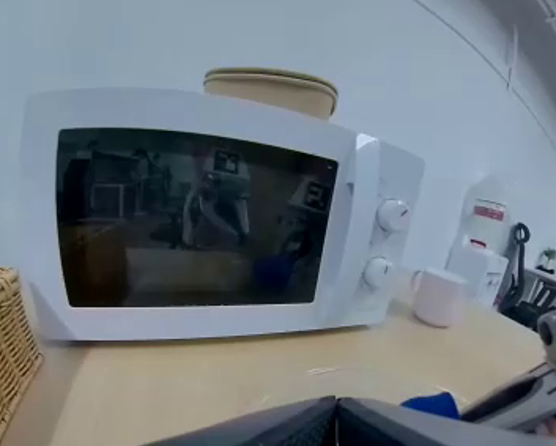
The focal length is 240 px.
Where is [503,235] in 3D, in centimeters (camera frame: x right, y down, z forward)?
(142.2, 0.5, 111.9)

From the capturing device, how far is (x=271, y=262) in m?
0.26

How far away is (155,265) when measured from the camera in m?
0.23

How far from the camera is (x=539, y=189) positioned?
1.49 m

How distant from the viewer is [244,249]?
0.25 m

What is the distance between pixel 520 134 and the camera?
1307mm

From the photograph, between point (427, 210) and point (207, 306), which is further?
point (427, 210)

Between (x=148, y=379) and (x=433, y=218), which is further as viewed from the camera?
(x=433, y=218)

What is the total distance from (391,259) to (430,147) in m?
1.15

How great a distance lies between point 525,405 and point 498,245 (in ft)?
5.38

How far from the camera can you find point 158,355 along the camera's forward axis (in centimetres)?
23.0

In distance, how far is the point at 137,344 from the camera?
245 millimetres

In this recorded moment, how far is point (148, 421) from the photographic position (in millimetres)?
147

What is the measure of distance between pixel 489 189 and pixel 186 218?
5.381ft

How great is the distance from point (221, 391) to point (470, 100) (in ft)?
5.89

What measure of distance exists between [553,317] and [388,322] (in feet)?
0.94

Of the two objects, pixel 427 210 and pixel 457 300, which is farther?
pixel 427 210

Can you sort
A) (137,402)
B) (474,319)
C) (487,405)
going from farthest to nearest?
(474,319) → (137,402) → (487,405)

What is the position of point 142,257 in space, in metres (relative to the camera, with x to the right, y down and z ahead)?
(-0.132, 0.029, 0.226)

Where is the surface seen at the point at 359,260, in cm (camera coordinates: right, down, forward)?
(9.2, 4.1, 25.6)

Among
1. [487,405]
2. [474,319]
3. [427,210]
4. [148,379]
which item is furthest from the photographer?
[427,210]

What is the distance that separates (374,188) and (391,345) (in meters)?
0.22

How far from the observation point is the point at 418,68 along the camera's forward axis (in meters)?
1.04
